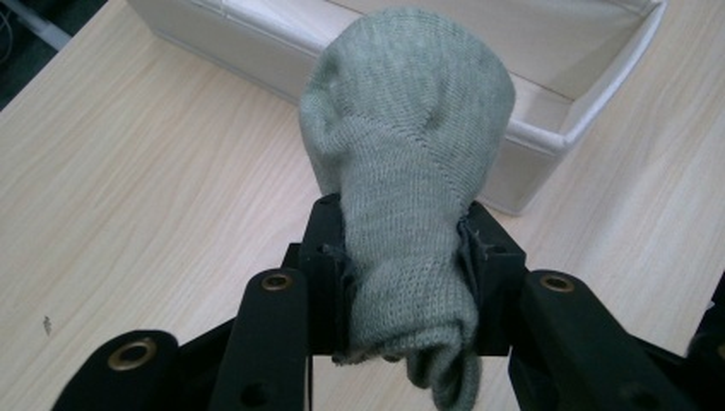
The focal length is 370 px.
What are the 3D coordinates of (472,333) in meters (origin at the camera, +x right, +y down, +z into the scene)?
(0.023, 0.027, 0.077)

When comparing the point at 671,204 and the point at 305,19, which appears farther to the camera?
the point at 305,19

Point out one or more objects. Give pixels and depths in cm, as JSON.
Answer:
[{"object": "grey-green knitted sock", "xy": [406, 154], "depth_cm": 9.3}]

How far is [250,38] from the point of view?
24.8cm

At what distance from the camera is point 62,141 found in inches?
13.92

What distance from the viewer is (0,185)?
1.141 ft

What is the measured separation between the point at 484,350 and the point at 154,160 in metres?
0.34

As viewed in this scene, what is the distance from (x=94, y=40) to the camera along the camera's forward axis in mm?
391

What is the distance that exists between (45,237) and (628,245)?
462mm

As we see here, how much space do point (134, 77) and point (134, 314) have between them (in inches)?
9.06

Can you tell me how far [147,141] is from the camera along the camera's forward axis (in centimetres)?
33.7

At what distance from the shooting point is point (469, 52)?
97 millimetres

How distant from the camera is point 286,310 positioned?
0.07 m

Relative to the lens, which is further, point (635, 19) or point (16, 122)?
point (16, 122)

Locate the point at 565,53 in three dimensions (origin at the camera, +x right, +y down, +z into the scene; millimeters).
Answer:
(132, -99, 241)

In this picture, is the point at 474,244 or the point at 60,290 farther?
the point at 60,290

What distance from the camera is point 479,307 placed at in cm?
7.9

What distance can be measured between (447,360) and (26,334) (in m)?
0.37
